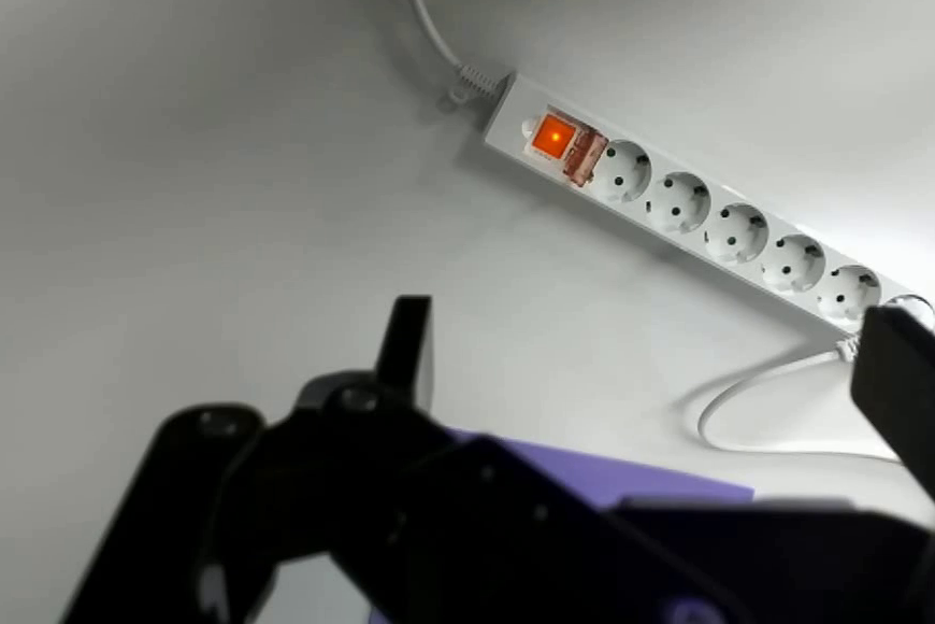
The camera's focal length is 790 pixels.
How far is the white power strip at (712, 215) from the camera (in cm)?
49.2
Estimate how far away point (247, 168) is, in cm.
51.5
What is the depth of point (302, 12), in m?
0.49
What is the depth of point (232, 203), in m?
0.52
